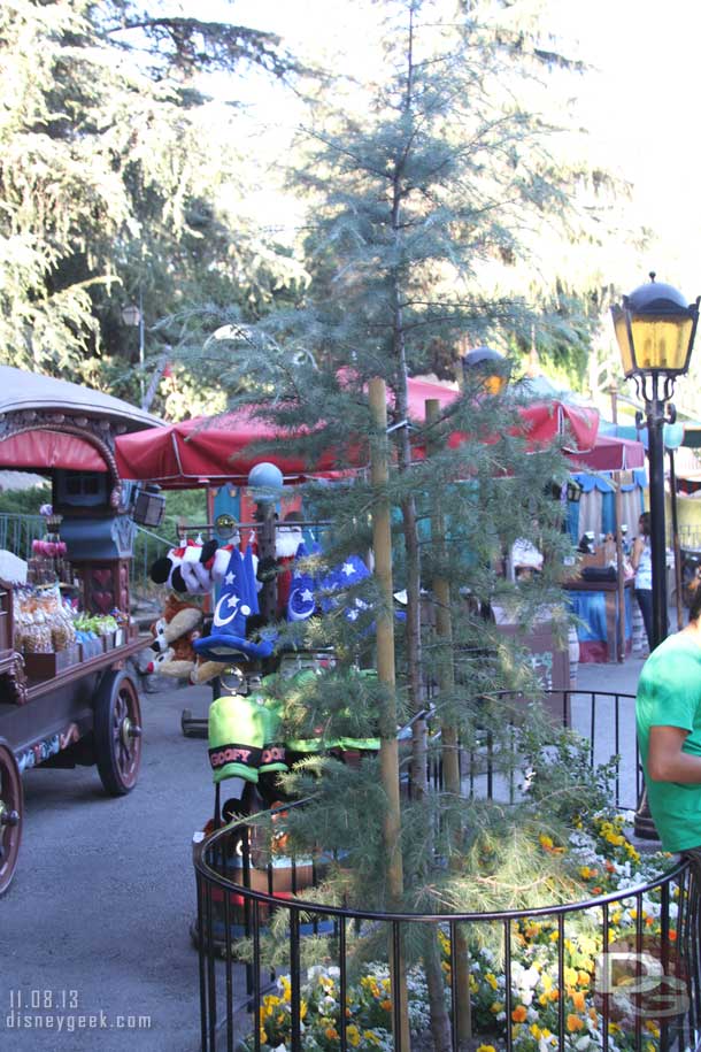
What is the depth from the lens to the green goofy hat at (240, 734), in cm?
427.0
